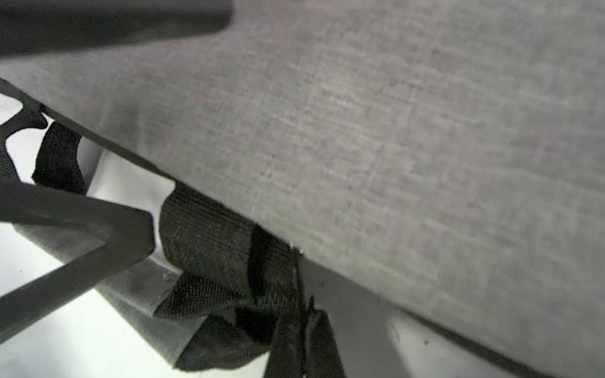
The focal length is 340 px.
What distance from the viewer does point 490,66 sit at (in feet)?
0.218

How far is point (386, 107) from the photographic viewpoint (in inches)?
3.02

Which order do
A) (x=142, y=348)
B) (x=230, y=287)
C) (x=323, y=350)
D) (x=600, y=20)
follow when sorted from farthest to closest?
(x=142, y=348)
(x=230, y=287)
(x=323, y=350)
(x=600, y=20)

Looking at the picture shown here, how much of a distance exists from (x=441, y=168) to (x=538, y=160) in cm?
1.7

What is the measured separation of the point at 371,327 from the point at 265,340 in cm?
3.5

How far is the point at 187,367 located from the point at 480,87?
0.417 ft

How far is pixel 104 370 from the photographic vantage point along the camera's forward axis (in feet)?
0.517

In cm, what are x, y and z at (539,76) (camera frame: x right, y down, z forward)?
(4.5, -2.0, 6.3)

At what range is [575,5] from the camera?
0.062m

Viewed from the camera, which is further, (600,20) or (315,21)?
(315,21)

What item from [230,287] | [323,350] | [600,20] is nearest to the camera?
[600,20]

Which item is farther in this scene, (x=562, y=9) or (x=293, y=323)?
(x=293, y=323)

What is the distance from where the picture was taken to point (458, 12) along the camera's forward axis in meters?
0.070

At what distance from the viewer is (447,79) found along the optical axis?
0.230 feet

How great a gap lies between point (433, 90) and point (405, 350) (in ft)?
0.239

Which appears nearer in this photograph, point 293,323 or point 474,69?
point 474,69

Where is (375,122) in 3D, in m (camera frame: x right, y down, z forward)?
(0.017, -0.015, 0.078)

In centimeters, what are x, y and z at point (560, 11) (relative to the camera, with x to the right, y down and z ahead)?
(5.0, -3.2, 6.3)

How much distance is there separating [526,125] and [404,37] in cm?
3.1

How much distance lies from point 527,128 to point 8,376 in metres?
0.250

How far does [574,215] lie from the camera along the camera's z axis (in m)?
0.062

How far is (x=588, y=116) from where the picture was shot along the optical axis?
60 millimetres

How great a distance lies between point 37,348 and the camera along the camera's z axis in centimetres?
18.0
